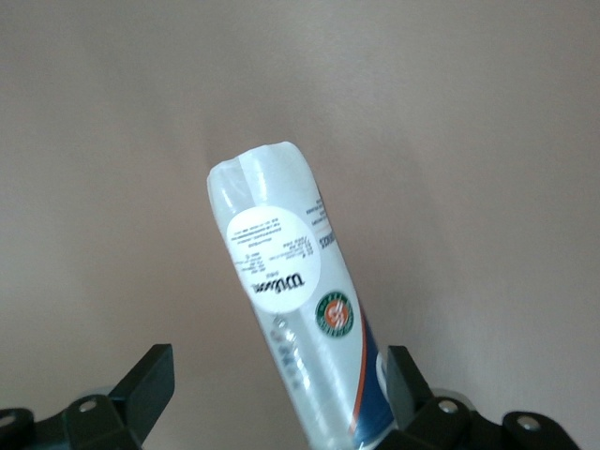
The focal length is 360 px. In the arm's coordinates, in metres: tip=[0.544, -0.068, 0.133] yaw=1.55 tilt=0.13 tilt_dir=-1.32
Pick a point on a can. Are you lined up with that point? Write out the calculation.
Can: pixel (292, 310)
Spot straight below the gripper: (300, 315)
Error right in the picture ≈ -0.005 m
Error up in the picture ≈ 0.003 m
Picture right, in the arm's axes = (cos(yaw), sin(yaw)) = (cos(1.55), sin(1.55)) = (0.021, 1.000)
Picture up, in the arm's axes = (-sin(yaw), cos(yaw)) = (-1.000, 0.021)
Move = error right × picture right + error up × picture up = -0.005 × (0.021, 1.000) + 0.003 × (-1.000, 0.021) = (-0.003, -0.005) m
New position = tip + move = (0.544, -0.068) + (-0.003, -0.005) = (0.541, -0.073) m
Length of the move = √((-0.003)² + (-0.005)²) = 0.006 m
Lined up (within 0.02 m)? 0.006 < 0.02, so yes
